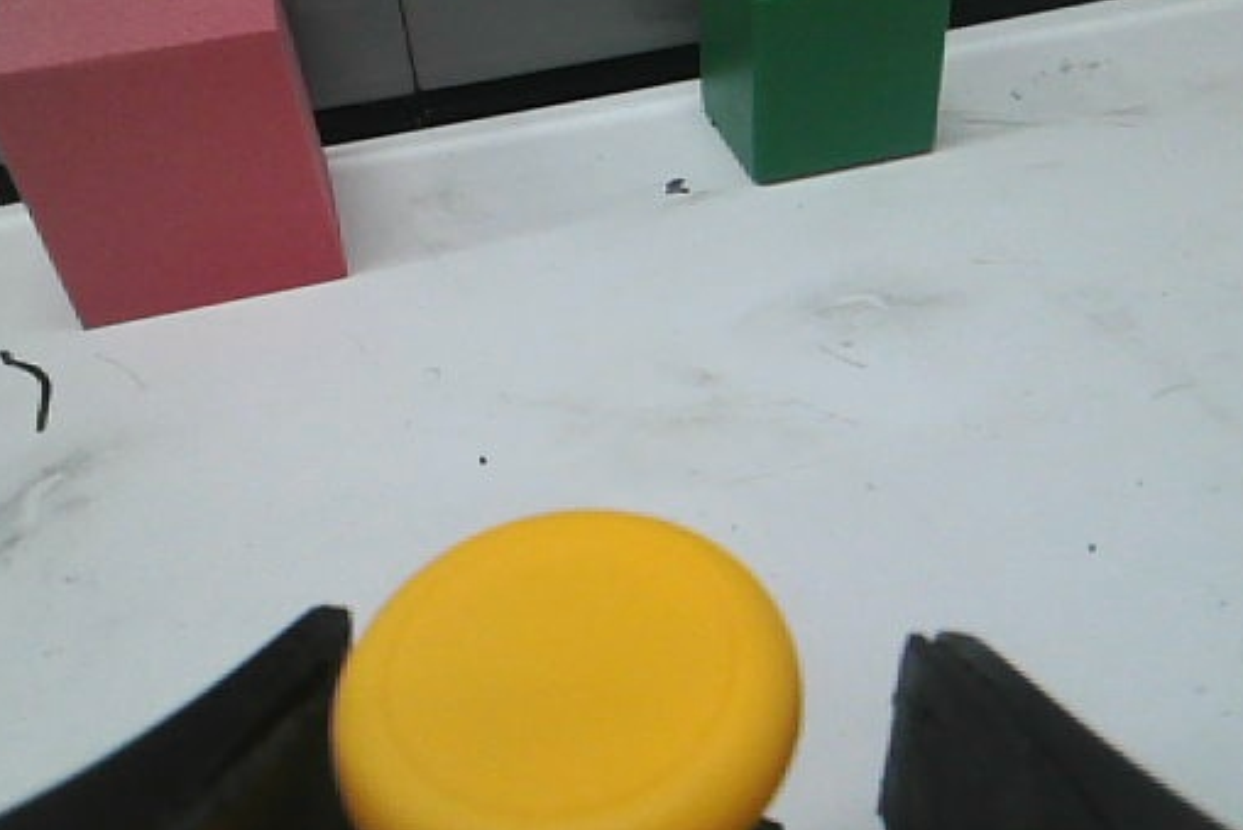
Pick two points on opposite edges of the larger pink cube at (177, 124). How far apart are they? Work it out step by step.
Physical size ≈ 6.0 cm
Edge pixels: (5, 161), (305, 98)
Size in pixels = √((305 - 5)² + (161 - 98)²) = 307 px
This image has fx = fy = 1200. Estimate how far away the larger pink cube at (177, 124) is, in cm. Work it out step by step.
Depth = focal length × physical size / size in pixels = 1200 × 6.0 / 307 = 23.5 cm
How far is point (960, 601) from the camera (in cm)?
19.5
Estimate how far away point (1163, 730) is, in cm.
17.5
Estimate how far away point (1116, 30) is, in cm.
35.6
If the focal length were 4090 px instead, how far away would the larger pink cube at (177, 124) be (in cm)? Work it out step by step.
Depth = focal length × physical size / size in pixels = 4090 × 6.0 / 307 = 79.9 cm
